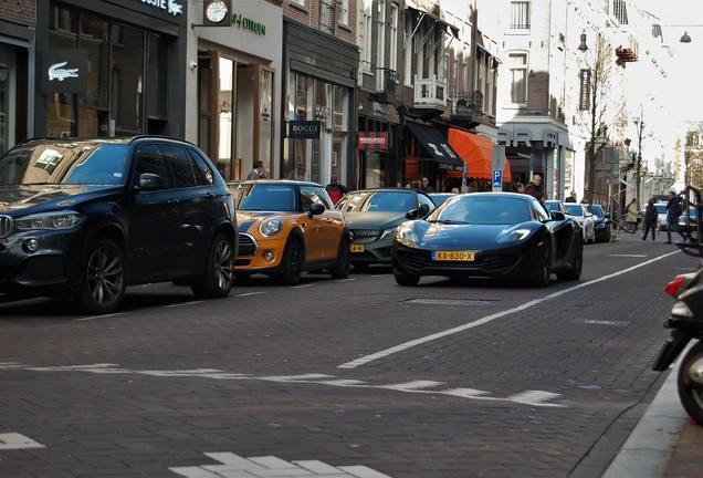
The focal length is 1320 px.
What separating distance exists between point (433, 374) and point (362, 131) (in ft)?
115

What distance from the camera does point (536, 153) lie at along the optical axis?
78188 millimetres

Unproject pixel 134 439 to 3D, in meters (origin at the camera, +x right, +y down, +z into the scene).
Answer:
(-1.05, 0.97, 6.38)

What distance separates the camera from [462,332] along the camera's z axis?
40.4ft

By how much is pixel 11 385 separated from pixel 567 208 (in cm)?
4210

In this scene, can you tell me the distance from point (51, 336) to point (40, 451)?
543cm

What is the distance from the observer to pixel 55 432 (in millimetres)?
6535

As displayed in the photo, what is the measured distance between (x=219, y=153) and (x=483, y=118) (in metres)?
29.8

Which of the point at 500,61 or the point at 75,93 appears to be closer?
the point at 75,93

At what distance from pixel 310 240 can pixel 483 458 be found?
13.8m

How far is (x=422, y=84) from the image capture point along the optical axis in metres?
49.5

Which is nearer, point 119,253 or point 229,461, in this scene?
point 229,461

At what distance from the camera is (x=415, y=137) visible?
49.5 metres

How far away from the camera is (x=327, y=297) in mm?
16906

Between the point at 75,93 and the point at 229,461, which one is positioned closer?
the point at 229,461

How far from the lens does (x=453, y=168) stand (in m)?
53.1

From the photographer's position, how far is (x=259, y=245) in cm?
1889

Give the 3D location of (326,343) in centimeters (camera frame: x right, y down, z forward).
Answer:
(-21, 88, 1120)

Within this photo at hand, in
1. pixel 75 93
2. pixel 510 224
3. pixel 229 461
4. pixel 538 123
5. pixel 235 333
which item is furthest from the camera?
pixel 538 123

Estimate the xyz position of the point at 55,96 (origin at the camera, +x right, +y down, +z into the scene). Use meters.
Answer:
(-5.47, -2.63, 24.45)

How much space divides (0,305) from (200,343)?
4.40 m

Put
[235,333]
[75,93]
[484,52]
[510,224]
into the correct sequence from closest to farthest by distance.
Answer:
1. [235,333]
2. [510,224]
3. [75,93]
4. [484,52]

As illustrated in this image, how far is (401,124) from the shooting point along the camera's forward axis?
148 feet
